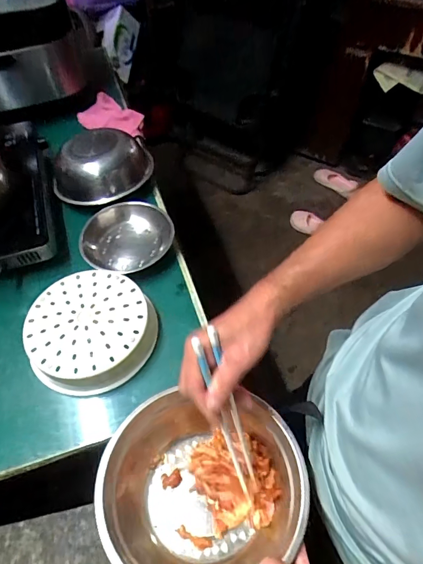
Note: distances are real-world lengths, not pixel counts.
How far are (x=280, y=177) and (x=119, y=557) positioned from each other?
2.086 meters

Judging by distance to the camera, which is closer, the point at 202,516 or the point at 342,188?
the point at 202,516

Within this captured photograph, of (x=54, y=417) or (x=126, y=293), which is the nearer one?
(x=54, y=417)

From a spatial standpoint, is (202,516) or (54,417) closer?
(202,516)

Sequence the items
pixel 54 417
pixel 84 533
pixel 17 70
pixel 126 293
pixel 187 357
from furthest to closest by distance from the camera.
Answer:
pixel 17 70 > pixel 126 293 > pixel 54 417 > pixel 84 533 > pixel 187 357

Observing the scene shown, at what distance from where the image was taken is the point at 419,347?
0.929 feet

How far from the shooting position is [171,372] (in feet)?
2.046

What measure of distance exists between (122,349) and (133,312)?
64mm

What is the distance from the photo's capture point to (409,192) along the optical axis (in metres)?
0.377

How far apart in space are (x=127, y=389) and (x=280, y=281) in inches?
12.74

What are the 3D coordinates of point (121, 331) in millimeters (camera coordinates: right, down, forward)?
(-138, 75, 595)

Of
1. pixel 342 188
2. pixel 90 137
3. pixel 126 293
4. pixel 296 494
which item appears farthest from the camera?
pixel 342 188

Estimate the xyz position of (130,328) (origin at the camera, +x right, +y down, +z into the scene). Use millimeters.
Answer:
(-124, 72, 598)

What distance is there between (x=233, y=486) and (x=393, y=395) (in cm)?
25.4

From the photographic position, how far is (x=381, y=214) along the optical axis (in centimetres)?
41.3

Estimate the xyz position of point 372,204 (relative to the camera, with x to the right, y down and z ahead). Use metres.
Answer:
(0.171, -0.082, 0.415)

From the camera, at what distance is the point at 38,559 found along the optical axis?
49.4 cm

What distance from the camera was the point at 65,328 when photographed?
598 millimetres

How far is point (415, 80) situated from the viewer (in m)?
1.913

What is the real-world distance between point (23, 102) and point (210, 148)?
5.106 feet

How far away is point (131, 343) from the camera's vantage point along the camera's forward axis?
584mm

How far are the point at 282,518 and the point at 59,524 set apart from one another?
293mm

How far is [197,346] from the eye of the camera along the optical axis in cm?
36.8
